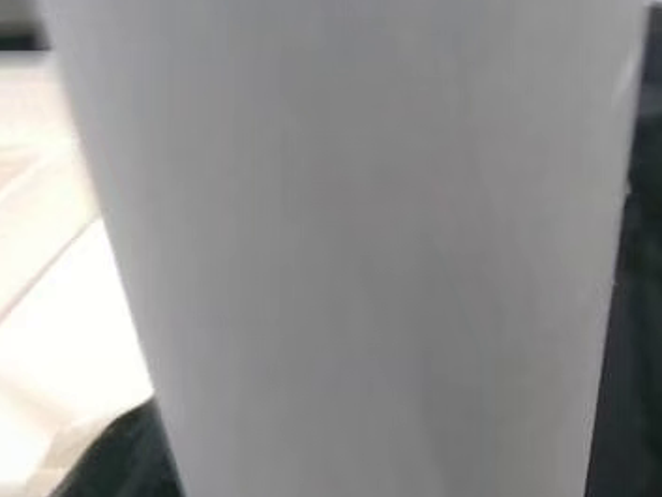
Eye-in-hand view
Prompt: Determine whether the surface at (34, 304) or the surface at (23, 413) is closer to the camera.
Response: surface at (23, 413)

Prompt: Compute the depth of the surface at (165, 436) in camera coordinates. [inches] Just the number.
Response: 2.6

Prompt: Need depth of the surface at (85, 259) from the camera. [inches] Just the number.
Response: 10.4

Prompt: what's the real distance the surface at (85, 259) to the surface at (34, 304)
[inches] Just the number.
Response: 1.1

